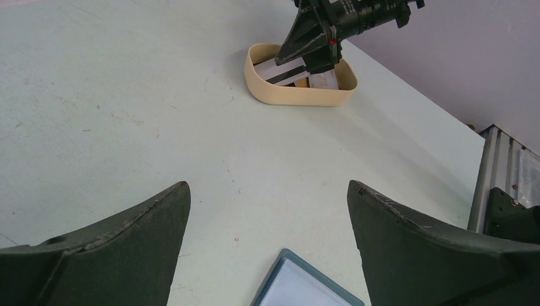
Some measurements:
To line the gripper up with the beige tray at x=274, y=95, it needs to move 0.7 cm right.
The z-distance from the camera to the beige tray at x=274, y=95 is 41.1 cm.
